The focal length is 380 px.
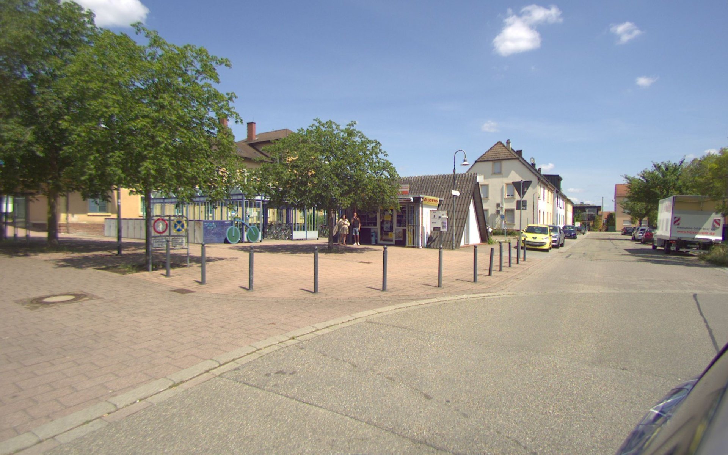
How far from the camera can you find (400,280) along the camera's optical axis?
8831 millimetres

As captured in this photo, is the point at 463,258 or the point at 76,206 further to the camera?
the point at 76,206

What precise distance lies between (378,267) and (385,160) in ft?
20.7

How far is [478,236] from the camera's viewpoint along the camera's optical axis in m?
23.6

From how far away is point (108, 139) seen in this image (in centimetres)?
1002

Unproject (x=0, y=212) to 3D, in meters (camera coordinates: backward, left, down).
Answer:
(-18.11, 17.23, -0.50)

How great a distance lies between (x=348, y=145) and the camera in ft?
52.3

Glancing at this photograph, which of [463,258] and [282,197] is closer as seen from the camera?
[463,258]

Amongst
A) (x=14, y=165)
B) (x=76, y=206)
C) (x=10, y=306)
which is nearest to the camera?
(x=10, y=306)

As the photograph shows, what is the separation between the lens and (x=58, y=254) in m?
13.3

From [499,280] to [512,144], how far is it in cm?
4469

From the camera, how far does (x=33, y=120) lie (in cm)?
1352

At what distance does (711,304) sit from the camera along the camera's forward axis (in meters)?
6.75

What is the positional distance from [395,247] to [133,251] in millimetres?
11530

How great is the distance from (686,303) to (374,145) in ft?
38.7

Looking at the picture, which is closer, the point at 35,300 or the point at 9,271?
the point at 35,300

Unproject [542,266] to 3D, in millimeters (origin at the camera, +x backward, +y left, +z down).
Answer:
(-12761, -6203, 1416)

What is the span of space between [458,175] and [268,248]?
11790 millimetres

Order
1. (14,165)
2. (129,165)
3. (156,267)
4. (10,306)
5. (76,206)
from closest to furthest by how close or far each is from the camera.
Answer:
(10,306) → (129,165) → (156,267) → (14,165) → (76,206)

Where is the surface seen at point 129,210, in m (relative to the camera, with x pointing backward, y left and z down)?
(-33.19, 20.26, -1.11)

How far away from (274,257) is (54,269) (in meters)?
6.29

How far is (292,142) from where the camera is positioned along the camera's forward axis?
1669cm

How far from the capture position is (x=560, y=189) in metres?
61.8
